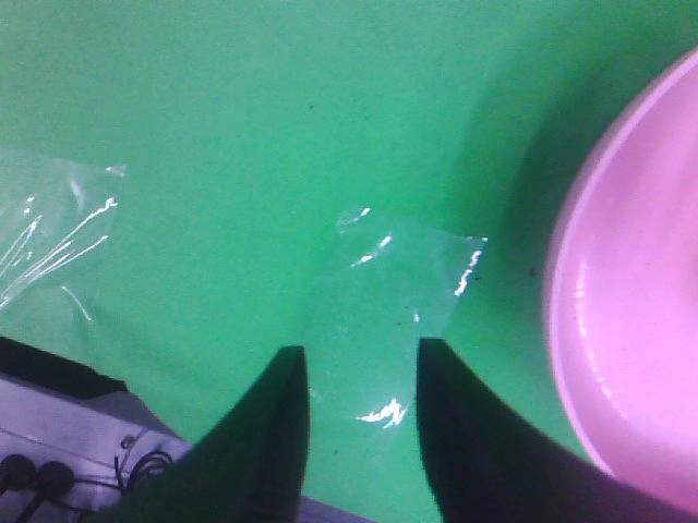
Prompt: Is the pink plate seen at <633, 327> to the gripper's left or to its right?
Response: right

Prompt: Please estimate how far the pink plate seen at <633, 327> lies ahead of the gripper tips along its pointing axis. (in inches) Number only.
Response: 3.9

